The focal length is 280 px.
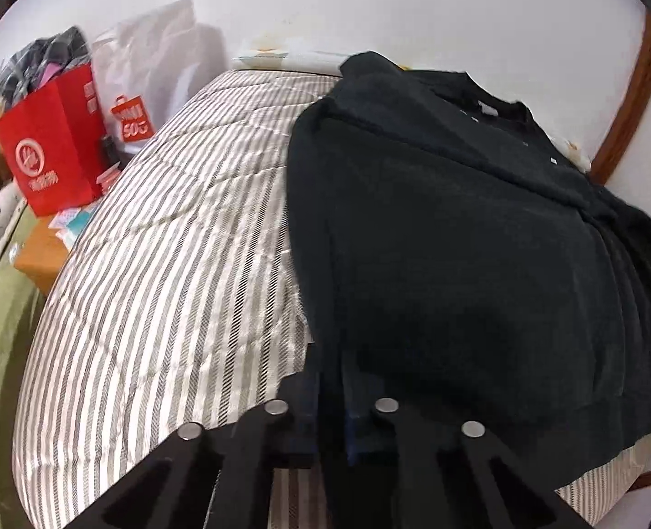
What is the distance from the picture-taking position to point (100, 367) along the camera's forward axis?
0.10 meters

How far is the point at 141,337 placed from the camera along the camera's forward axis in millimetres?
118

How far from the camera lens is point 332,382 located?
102 millimetres

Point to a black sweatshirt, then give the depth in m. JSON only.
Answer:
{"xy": [460, 237], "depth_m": 0.170}

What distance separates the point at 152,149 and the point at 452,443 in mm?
311

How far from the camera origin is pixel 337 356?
4.46 inches

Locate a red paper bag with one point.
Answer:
(50, 155)

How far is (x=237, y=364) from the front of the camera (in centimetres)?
12.0

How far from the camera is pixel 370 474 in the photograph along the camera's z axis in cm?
8.5

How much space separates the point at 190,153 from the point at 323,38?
383 millimetres

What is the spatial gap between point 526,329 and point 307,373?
0.14m

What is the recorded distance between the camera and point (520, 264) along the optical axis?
16.3cm

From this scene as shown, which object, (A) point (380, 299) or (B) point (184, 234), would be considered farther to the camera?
(B) point (184, 234)

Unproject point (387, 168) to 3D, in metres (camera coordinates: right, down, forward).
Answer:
(0.049, -0.076, 0.208)

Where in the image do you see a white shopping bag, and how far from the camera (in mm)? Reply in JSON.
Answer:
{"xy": [151, 82], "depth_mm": 328}

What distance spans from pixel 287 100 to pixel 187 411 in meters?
0.35

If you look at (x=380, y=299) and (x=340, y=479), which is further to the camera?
(x=380, y=299)

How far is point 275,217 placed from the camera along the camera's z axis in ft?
0.60

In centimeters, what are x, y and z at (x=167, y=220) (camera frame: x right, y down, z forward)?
(-10.7, -3.1, 16.8)

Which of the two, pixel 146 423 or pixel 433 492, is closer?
pixel 433 492

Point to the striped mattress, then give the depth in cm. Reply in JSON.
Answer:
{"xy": [160, 255], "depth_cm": 15.0}
